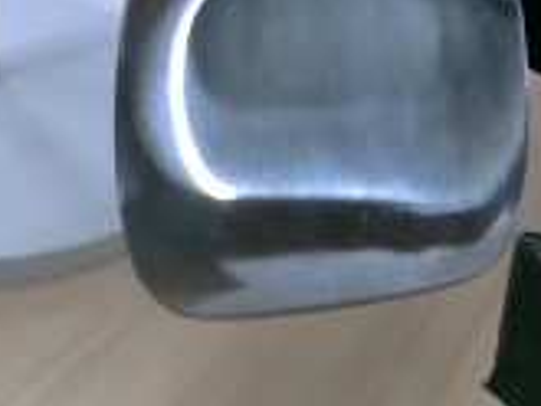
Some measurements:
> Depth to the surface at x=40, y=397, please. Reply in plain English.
The camera is separated from the surface at x=40, y=397 by 7.8 inches.
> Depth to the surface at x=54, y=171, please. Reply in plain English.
The camera is separated from the surface at x=54, y=171 by 9.9 inches.
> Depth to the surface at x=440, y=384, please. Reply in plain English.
The camera is separated from the surface at x=440, y=384 by 9.9 inches.
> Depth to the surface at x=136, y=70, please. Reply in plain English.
The camera is separated from the surface at x=136, y=70 by 4.8 inches.
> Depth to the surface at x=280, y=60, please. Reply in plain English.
The camera is separated from the surface at x=280, y=60 by 5.1 inches.
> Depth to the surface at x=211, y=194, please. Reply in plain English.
The camera is separated from the surface at x=211, y=194 by 5.0 inches.
